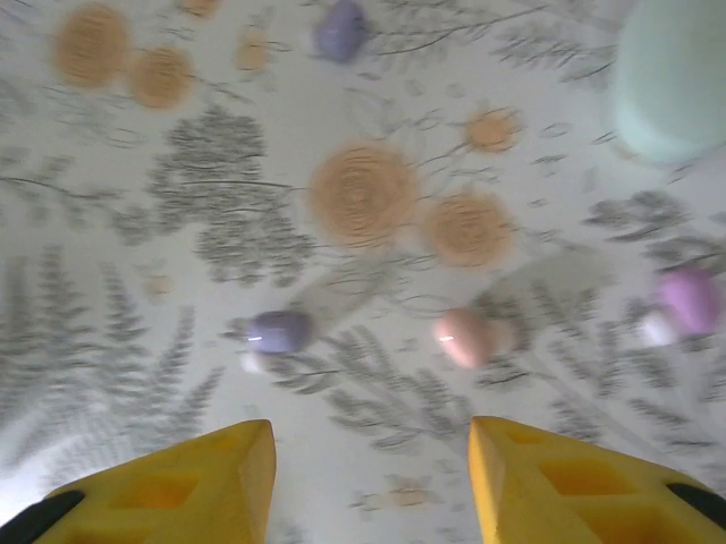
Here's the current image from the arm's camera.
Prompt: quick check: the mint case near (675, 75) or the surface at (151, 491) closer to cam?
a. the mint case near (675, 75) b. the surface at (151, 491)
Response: b

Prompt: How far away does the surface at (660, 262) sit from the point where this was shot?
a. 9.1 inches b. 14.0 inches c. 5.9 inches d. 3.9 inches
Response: c

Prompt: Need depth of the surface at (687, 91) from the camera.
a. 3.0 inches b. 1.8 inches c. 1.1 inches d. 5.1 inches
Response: d

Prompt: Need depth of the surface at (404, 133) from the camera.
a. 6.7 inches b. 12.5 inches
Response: a

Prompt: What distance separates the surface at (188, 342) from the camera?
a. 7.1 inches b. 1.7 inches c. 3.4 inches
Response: a

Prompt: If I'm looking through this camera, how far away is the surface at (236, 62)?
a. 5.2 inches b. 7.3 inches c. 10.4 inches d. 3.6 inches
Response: b

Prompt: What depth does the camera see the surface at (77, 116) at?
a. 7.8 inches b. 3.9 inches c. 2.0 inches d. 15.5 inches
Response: a

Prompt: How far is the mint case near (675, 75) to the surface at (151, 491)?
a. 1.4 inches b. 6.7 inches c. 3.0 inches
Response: b

